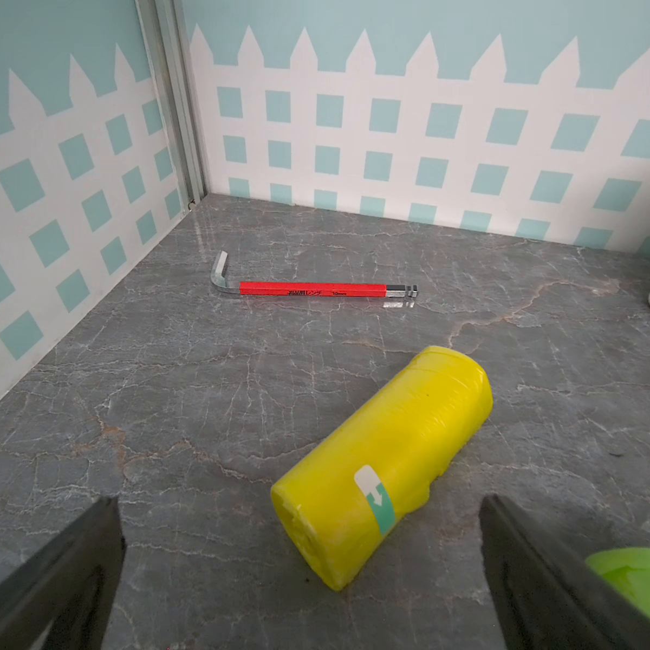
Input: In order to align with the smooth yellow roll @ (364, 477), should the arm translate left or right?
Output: right
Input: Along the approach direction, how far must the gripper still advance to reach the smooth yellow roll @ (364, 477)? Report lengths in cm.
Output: roughly 5.2 cm
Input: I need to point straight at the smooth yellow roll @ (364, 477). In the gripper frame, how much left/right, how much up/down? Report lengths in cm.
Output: right: 3.1 cm / down: 4.5 cm
